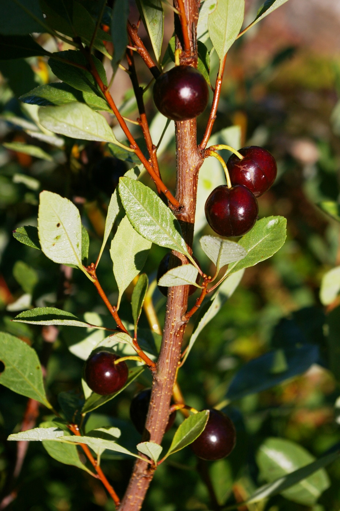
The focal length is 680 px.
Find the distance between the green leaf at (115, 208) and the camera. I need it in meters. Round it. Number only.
0.18

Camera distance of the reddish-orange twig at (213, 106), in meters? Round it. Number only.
0.17

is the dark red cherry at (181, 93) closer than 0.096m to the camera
No.

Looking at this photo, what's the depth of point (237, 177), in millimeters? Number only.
186

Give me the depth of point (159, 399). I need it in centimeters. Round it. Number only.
19

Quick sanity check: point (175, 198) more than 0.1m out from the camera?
Yes.

